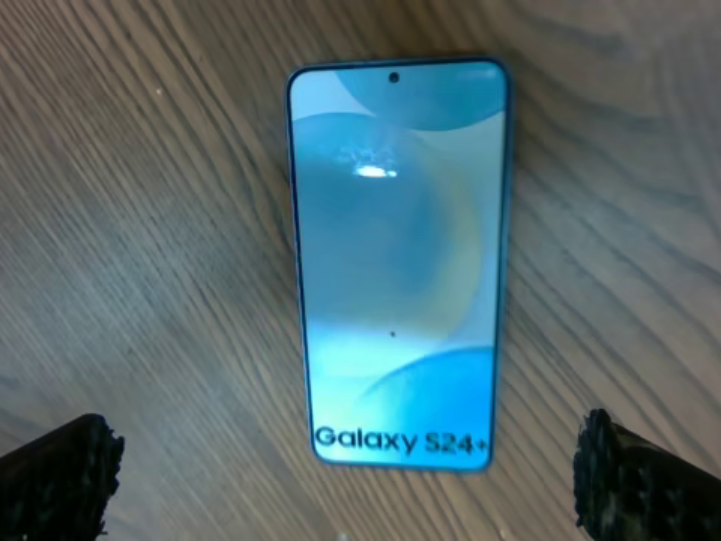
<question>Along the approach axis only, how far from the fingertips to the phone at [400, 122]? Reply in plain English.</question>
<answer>To be level with the phone at [400, 122], the gripper must still advance 99 mm.</answer>
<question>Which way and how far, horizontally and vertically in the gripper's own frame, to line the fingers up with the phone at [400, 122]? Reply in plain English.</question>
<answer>The in-plane displacement from the gripper axis to the phone at [400, 122] amounts to 17 mm to the right and 45 mm up.</answer>
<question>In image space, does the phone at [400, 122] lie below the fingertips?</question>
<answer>No.</answer>
